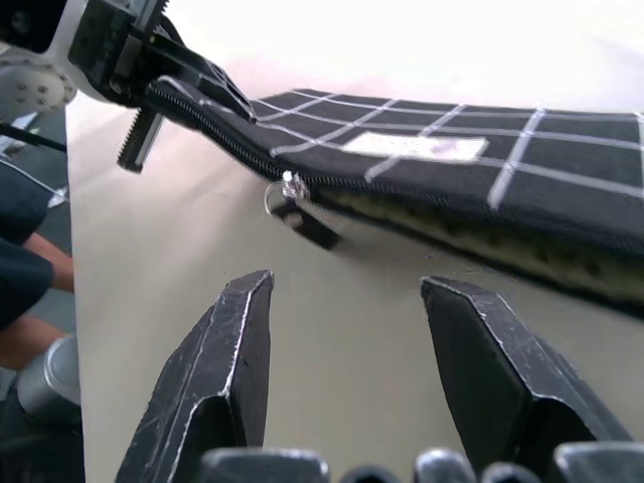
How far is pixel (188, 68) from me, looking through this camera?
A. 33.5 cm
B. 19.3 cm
B. 19.3 cm
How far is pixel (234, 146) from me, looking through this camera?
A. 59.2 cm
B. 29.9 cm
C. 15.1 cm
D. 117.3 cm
C. 15.1 cm
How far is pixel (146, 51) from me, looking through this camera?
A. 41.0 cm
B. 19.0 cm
B. 19.0 cm
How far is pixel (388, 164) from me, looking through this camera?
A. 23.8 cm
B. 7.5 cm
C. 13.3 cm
C. 13.3 cm
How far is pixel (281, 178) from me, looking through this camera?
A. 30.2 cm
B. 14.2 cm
B. 14.2 cm
